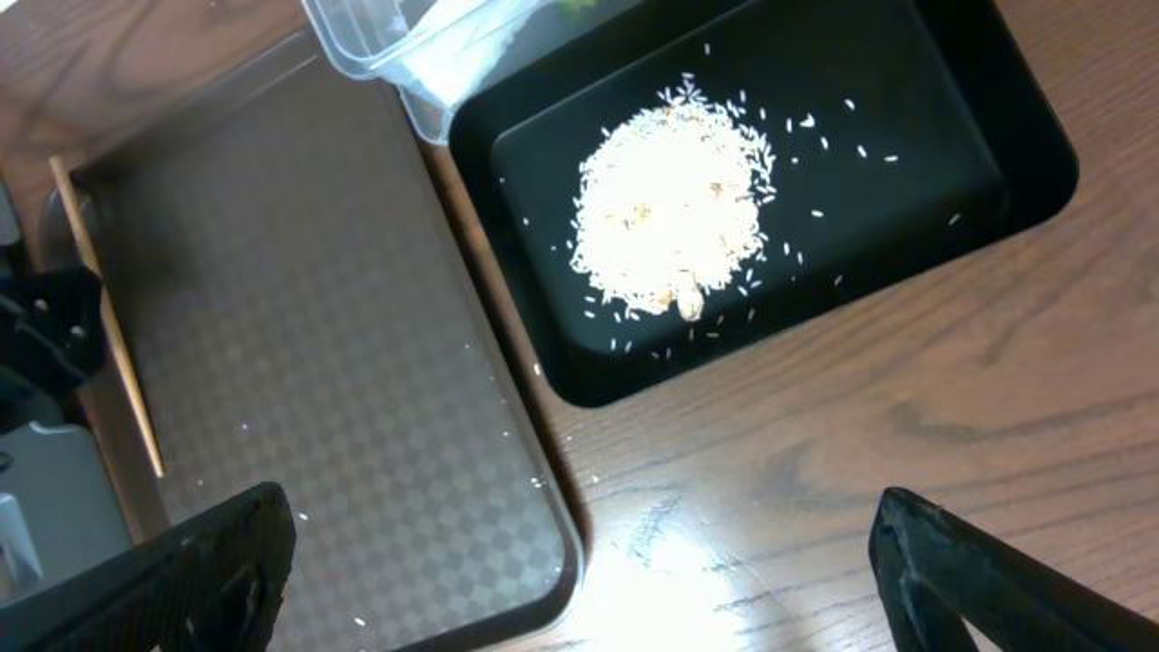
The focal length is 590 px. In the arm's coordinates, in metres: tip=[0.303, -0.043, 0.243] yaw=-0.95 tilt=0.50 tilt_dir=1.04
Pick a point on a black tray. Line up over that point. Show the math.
Black tray: at (919, 57)
Going straight down, the gripper lands at: (671, 394)
Error right in the image ≈ 0.132 m
Error up in the image ≈ 0.182 m
Image right, in the arm's axes = (cos(yaw), sin(yaw)) = (cos(-0.95), sin(-0.95)) = (0.582, -0.813)
Image up, in the arm's axes = (-sin(yaw), cos(yaw)) = (0.813, 0.582)
Move = error right × image right + error up × image up = 0.132 × (0.582, -0.813) + 0.182 × (0.813, 0.582) = (0.225, -0.001) m
Goal = tip + move = (0.303, -0.043) + (0.225, -0.001) = (0.528, -0.044) m
Distance to move = √(0.225² + (-0.001)²) = 0.225 m
Lined up before moving (within 0.02 m)? 0.225 ≥ 0.02, so no
